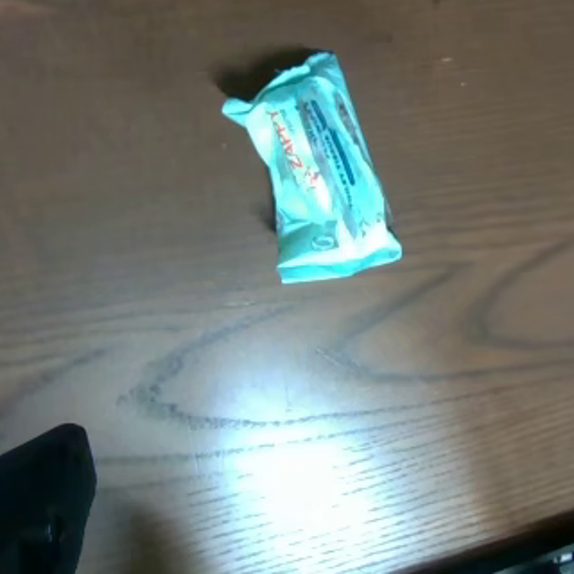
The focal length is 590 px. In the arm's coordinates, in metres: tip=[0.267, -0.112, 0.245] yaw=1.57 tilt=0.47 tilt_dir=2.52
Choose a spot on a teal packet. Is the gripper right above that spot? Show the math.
Teal packet: at (298, 119)
Going straight down, the gripper lands at: (239, 274)
Error right in the picture ≈ 0.027 m
Error up in the picture ≈ 0.085 m
Picture right, in the arm's axes = (cos(yaw), sin(yaw)) = (cos(1.57), sin(1.57)) = (0.001, 1.000)
Picture up, in the arm's axes = (-sin(yaw), cos(yaw)) = (-1.000, 0.001)
Move = error right * picture right + error up * picture up = 0.027 * (0.001, 1.000) + 0.085 * (-1.000, 0.001) = (-0.085, 0.027) m
Target = tip + move = (0.267, -0.112) + (-0.085, 0.027) = (0.182, -0.085) m
Length of the move = sqrt((-0.085)^2 + 0.027^2) = 0.089 m
Lined up (within 0.02 m)? 0.089 >= 0.02, so no
